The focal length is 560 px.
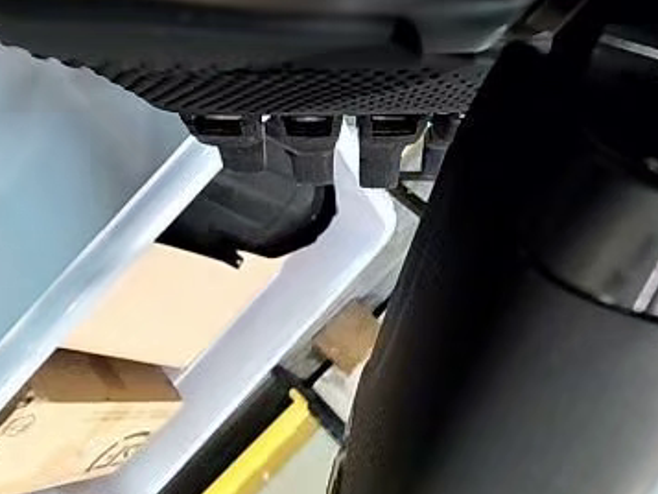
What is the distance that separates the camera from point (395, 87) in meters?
0.088

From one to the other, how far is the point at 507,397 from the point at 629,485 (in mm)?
15

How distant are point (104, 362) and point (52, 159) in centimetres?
24.9

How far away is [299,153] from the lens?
0.520ft

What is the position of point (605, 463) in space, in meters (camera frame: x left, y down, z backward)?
(-0.026, 0.020, -0.052)

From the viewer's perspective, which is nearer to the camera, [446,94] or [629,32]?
[629,32]

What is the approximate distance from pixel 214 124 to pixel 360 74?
0.202ft

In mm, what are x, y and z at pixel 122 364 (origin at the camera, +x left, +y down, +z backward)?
(226, 128, -632)

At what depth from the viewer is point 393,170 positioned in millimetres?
159

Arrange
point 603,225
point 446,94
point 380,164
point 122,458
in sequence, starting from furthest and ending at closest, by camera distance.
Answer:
point 122,458 → point 380,164 → point 446,94 → point 603,225

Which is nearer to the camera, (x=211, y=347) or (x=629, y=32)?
(x=629, y=32)

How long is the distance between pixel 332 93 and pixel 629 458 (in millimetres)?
65

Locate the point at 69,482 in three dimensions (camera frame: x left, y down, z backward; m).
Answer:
(0.287, 0.260, -0.646)

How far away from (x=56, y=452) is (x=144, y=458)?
0.598 feet

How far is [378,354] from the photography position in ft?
0.229

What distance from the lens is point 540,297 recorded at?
48 millimetres

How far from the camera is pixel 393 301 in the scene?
69mm

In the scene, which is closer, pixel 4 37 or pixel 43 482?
pixel 4 37

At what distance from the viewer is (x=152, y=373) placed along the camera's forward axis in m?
0.670

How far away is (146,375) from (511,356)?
0.664 meters

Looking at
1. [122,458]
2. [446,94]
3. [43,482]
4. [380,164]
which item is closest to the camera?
[446,94]

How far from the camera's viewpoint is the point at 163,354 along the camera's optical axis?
2.160 ft

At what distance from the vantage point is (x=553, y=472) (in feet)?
0.176
